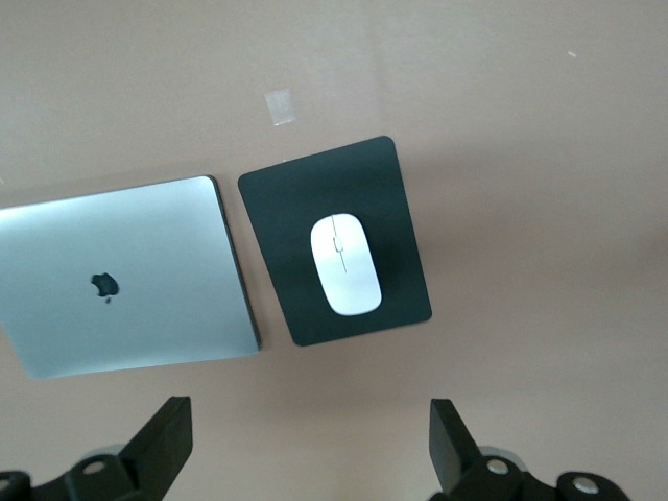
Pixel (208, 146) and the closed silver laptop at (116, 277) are 18.2 centimeters apart.
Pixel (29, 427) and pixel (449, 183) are 63.0 centimeters apart.
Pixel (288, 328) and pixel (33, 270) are 29.4 centimeters apart.
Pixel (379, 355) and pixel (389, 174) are 20.9 centimeters apart.
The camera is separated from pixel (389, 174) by 40.0 centimeters.
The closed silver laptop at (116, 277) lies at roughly 44.7 centimeters from the camera.
